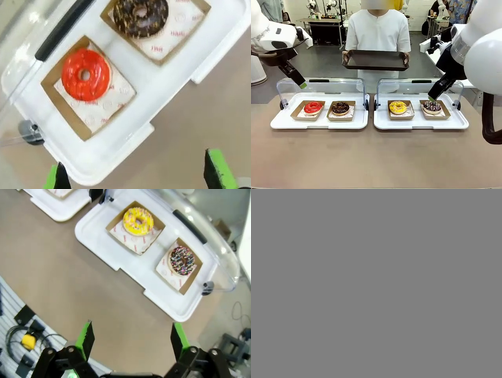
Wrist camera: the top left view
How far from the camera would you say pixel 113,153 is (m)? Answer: 0.437 m.
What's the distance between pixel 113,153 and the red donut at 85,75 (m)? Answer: 0.146 m.
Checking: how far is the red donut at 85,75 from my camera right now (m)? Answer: 0.433 m.
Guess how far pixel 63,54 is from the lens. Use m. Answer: 0.468 m.
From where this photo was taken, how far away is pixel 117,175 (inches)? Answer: 17.9 in.
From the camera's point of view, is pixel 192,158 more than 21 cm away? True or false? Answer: True.
